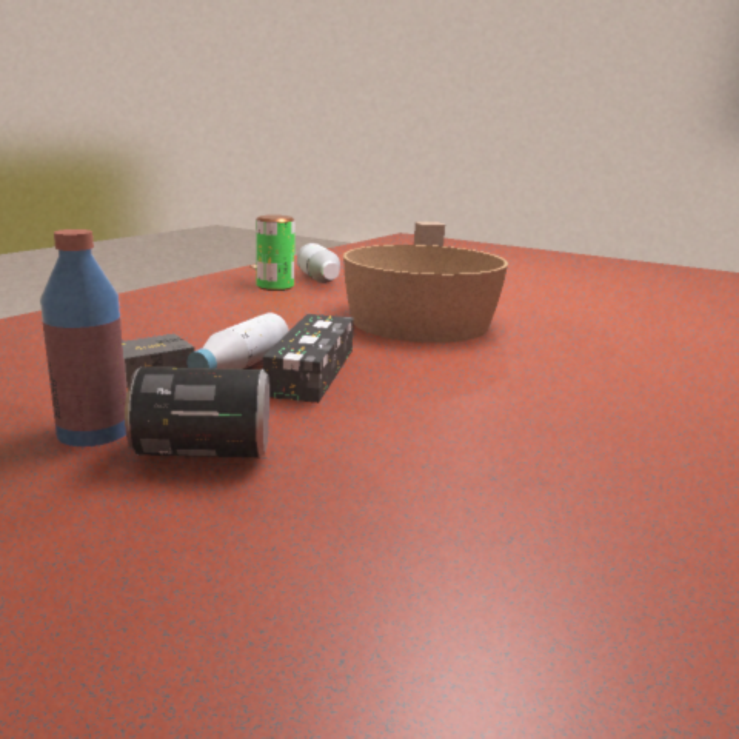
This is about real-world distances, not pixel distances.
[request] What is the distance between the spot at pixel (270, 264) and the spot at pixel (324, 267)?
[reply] 0.100 meters
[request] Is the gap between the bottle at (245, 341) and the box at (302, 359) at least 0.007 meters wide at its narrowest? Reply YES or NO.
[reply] YES
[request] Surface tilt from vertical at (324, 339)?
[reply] 89°
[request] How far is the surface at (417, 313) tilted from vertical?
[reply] 11°
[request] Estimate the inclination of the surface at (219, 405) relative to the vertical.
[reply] 32°
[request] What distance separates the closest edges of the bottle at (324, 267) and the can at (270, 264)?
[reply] 0.036 meters
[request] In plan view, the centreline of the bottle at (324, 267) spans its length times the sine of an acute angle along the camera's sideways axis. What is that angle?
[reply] 23°
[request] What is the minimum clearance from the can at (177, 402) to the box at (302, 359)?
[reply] 0.085 meters
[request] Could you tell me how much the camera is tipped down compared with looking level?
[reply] 20°
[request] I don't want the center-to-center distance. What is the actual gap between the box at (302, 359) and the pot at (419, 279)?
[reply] 0.070 meters
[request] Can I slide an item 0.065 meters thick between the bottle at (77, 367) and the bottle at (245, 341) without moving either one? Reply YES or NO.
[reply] YES
